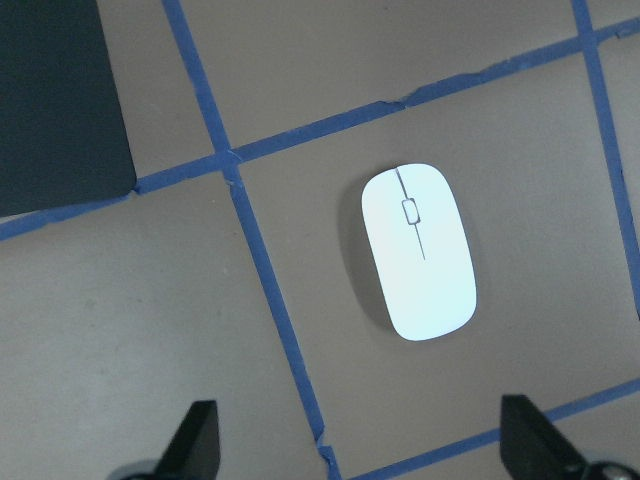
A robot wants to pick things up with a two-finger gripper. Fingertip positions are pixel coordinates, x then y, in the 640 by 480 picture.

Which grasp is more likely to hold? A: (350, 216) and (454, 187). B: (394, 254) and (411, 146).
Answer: A

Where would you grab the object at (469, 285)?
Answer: [[356, 269], [474, 234]]

